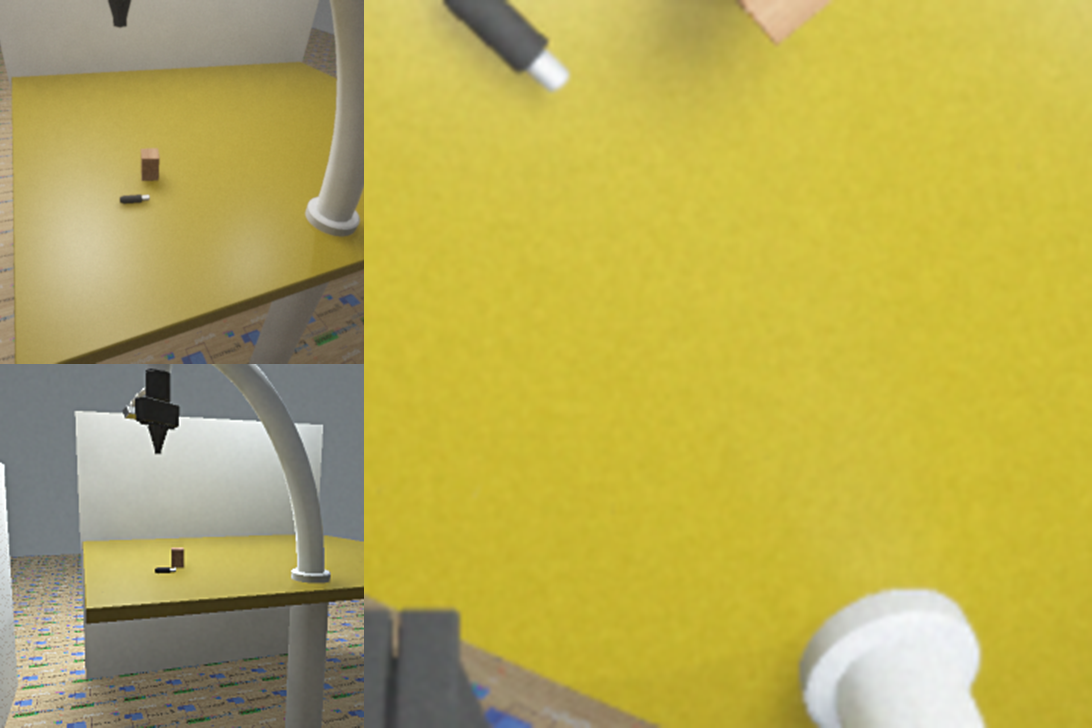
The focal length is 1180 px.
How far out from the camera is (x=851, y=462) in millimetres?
517

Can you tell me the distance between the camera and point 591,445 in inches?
19.18

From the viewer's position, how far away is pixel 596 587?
1.730 ft

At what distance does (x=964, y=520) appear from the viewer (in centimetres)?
54.8
